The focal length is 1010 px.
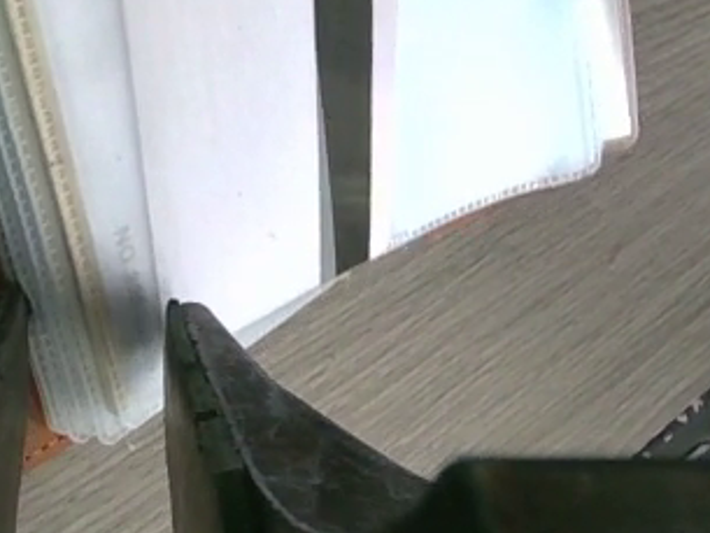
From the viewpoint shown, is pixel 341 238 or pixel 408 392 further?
pixel 408 392

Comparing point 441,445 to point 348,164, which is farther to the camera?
point 441,445

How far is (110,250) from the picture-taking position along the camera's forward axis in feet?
0.474

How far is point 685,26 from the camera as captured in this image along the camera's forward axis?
0.938ft

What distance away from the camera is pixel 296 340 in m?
0.200

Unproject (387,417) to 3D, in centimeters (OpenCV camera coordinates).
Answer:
(0.6, 3.3, 22.9)

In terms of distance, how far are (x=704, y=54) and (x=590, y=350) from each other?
3.39 inches

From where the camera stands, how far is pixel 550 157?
20.3 centimetres

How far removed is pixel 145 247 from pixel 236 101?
0.026m

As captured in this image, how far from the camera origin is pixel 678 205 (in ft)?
1.007

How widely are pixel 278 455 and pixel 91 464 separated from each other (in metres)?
0.091

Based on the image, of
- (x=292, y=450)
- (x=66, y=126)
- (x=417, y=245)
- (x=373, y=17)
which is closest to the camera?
(x=292, y=450)

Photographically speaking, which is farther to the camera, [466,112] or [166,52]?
[466,112]

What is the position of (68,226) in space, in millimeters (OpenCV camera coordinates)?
(-40, -5, 139)

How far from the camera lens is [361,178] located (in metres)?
0.177

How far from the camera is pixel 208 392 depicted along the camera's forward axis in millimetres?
103

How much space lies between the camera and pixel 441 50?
0.182m

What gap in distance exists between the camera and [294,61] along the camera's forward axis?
15.8 centimetres

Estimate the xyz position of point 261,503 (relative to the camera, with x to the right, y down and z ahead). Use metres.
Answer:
(-0.007, 0.017, 0.072)

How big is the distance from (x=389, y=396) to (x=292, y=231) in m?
0.070

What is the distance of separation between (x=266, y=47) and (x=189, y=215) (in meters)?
0.028

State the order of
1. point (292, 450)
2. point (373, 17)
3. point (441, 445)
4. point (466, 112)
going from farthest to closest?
point (441, 445) → point (466, 112) → point (373, 17) → point (292, 450)

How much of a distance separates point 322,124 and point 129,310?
0.044m
